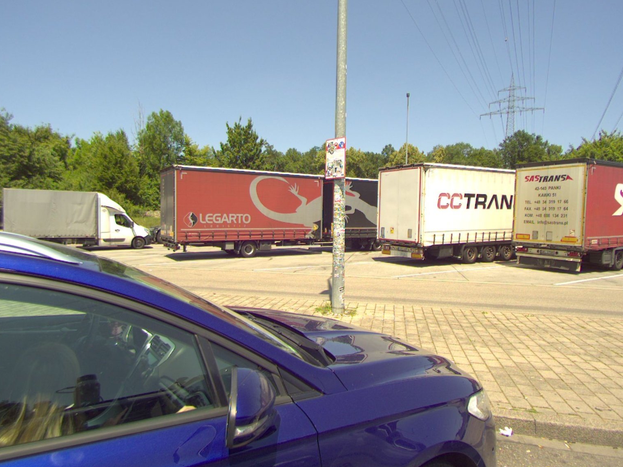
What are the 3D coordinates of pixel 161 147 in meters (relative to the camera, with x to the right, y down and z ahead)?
(-15.39, -8.48, 40.28)

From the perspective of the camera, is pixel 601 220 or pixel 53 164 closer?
pixel 601 220

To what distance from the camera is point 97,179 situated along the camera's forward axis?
3508 centimetres

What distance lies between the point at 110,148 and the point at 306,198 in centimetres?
2513

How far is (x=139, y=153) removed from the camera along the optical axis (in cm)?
4381

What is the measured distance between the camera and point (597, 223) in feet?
51.3

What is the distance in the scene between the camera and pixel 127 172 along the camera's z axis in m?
36.5

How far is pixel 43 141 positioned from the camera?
4136 cm

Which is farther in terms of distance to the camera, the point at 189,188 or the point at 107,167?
the point at 107,167

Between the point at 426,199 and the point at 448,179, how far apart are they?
4.93 feet

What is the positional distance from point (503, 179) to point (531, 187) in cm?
291

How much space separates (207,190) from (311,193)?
18.5 ft

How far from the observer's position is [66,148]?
41.8 meters

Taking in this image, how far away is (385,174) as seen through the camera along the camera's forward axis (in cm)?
1757

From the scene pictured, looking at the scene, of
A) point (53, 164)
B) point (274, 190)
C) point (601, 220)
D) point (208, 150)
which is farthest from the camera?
point (208, 150)

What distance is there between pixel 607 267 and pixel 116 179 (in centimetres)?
3524

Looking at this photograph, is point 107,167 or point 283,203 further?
point 107,167

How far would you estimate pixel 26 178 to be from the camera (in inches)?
1371

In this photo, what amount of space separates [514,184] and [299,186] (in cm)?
952

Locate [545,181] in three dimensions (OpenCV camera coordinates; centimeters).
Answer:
(878, -188, 1580)

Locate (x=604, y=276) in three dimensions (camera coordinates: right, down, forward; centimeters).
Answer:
(970, 139, 1402)

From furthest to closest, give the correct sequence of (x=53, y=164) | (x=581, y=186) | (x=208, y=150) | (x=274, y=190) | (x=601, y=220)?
(x=208, y=150), (x=53, y=164), (x=274, y=190), (x=601, y=220), (x=581, y=186)

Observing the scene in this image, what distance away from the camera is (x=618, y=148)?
1535 inches
